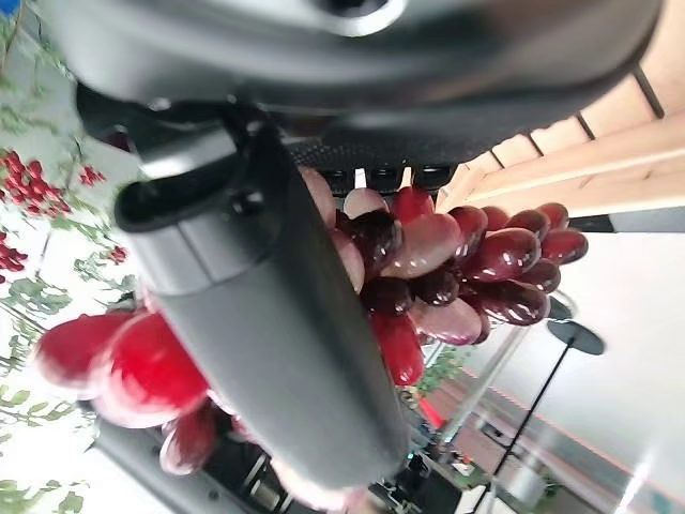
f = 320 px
The camera sees the spot at pixel <375, 469> at a depth of 8 cm.
Relative to the camera, the spot at pixel <123, 395> sits at a depth of 8 cm.
Weighing the spot at pixel <236, 223> against the spot at pixel <595, 175> for camera distance, the nearer is the spot at pixel <236, 223>.
From where the picture was taken, the spot at pixel <316, 105> is about 6 cm away.
By my estimate, the spot at pixel <249, 390> is 7 cm from the camera.
